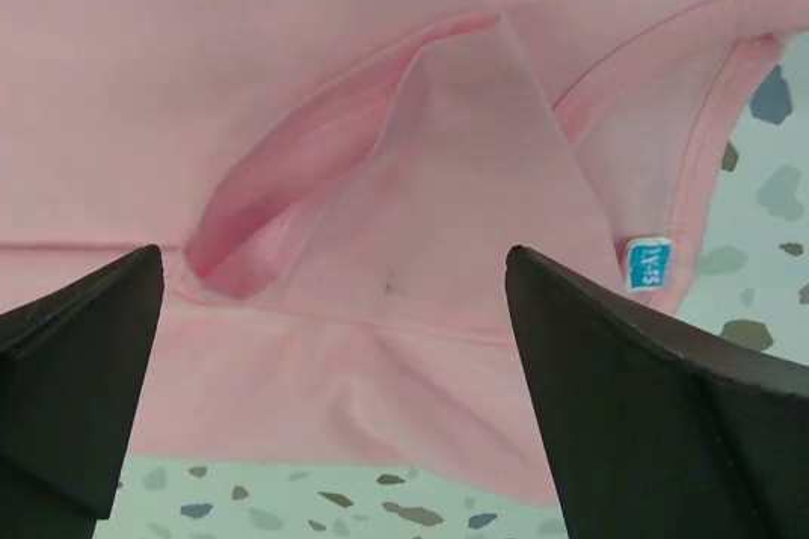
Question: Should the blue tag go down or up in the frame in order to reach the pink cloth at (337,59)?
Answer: Up

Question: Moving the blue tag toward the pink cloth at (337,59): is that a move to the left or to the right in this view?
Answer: Left

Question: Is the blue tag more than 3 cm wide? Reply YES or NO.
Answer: NO

